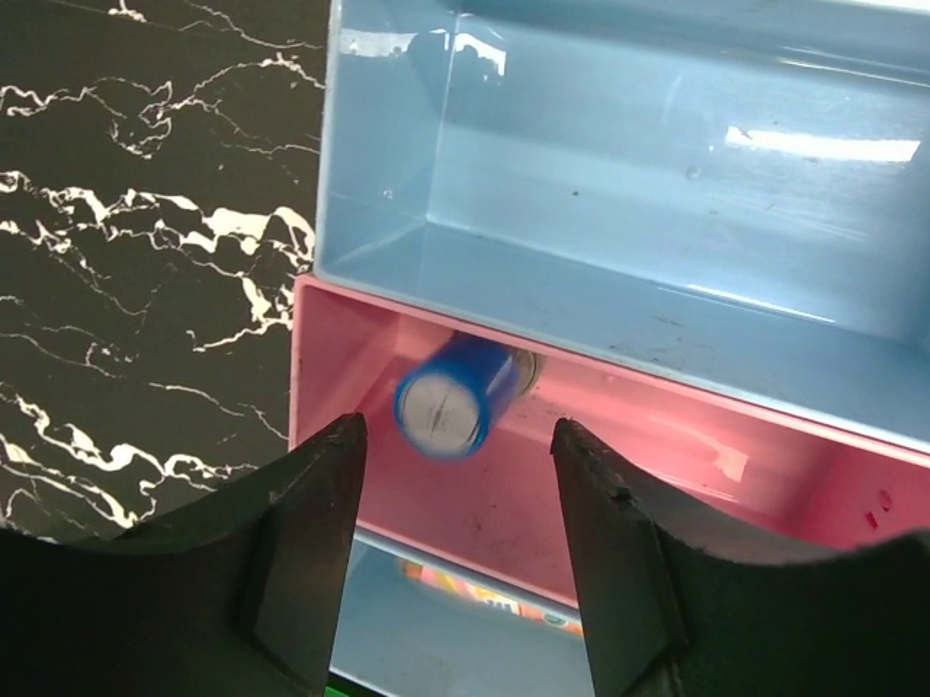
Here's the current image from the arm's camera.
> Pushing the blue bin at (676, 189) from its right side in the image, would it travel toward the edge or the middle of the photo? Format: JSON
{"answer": "the middle"}
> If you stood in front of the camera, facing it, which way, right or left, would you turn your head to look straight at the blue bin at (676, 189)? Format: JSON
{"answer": "left"}
